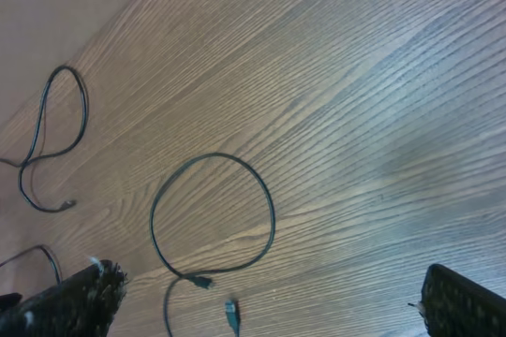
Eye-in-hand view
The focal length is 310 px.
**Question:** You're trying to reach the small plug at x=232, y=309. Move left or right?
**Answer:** Left.

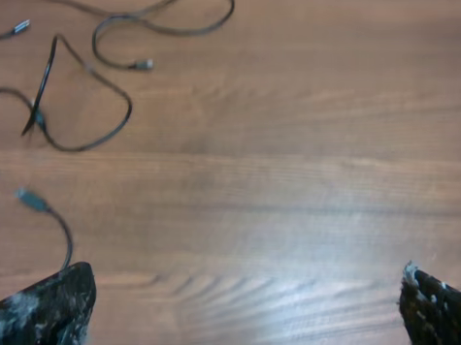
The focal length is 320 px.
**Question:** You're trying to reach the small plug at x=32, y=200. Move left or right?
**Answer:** Left.

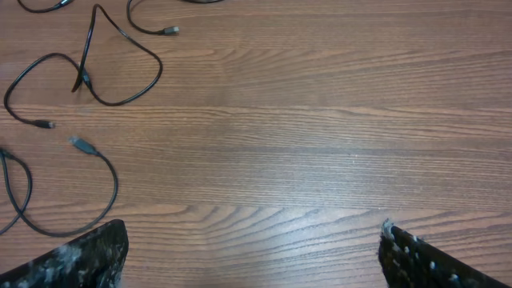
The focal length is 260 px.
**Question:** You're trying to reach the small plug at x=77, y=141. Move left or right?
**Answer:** Left.

